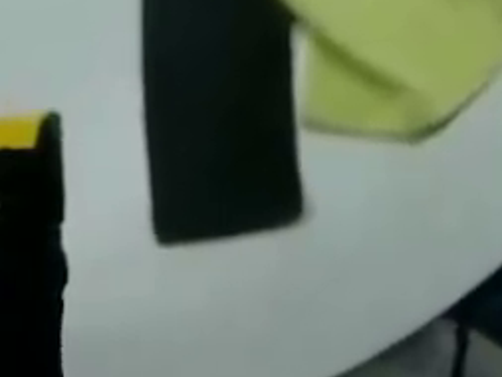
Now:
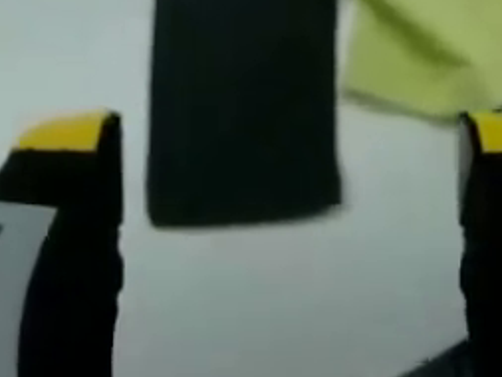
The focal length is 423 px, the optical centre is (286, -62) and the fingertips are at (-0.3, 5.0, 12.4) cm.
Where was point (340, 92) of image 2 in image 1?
[298, 122]
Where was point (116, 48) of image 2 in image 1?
[112, 108]
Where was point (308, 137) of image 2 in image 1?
[274, 162]
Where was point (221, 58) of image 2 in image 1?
[197, 106]
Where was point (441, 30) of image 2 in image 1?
[384, 60]
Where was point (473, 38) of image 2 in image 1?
[415, 64]
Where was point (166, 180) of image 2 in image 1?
[163, 208]
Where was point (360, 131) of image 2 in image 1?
[317, 154]
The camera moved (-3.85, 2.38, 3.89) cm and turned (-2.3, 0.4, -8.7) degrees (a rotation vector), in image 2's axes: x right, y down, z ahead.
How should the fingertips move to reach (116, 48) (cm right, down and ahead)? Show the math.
In image 1: (112, 108)
Lens distortion: too large to triangulate
Depth ≈ 20.5 cm
Right of the camera ≈ -9.0 cm
Down from the camera ≈ 5.8 cm
From the fingertips = (right, down, depth) − fingertips = (-9.0, 5.8, 20.5) − (-0.3, 5.0, 12.4) = (-8.7, 0.8, 8.1) cm
Between the fingers? no
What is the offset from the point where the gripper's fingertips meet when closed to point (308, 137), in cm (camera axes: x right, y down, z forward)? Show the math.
In image 1: (274, 162)
Lens distortion: too large to triangulate
Depth ≈ 18.5 cm
Right of the camera ≈ 1.1 cm
Down from the camera ≈ 9.5 cm
From the fingertips = (right, down, depth) − fingertips = (1.1, 9.5, 18.5) − (-0.3, 5.0, 12.4) = (1.4, 4.5, 6.1) cm
Between the fingers? no
